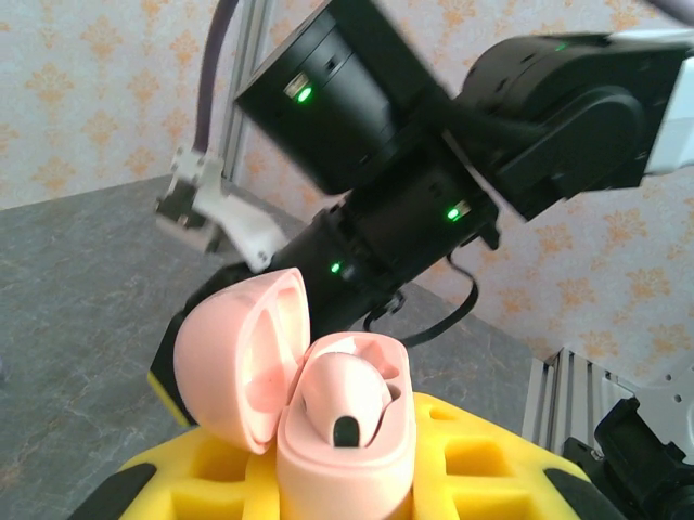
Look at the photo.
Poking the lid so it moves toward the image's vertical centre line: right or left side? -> left
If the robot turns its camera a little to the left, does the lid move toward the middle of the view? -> yes
